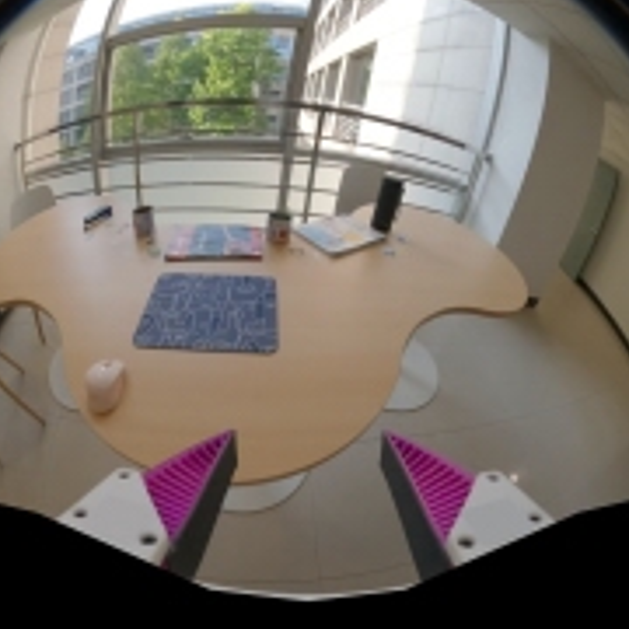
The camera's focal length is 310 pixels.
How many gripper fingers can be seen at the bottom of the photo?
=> Two
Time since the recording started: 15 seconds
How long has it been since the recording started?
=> 15 seconds
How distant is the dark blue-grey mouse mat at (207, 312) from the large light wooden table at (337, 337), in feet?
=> 0.9
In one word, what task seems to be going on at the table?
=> Tidying
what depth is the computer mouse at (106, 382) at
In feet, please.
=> 1.4
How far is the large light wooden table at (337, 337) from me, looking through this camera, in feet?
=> 2.1
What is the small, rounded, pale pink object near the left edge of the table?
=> A computer mouse
